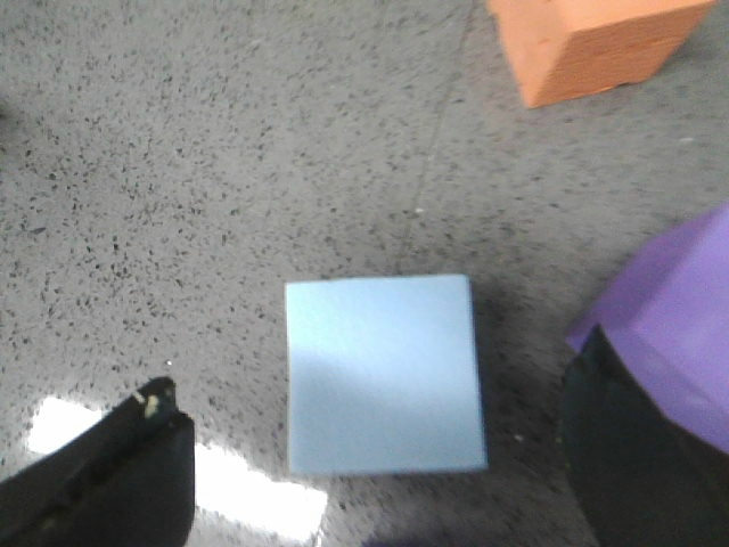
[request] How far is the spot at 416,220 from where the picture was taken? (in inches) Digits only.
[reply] 9.8
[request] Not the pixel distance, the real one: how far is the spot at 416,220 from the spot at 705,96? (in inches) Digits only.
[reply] 5.9
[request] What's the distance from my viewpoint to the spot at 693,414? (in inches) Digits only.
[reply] 7.7
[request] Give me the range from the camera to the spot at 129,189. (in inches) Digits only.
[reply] 9.9
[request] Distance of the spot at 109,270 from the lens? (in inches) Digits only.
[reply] 9.5
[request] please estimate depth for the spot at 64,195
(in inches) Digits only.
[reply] 9.8
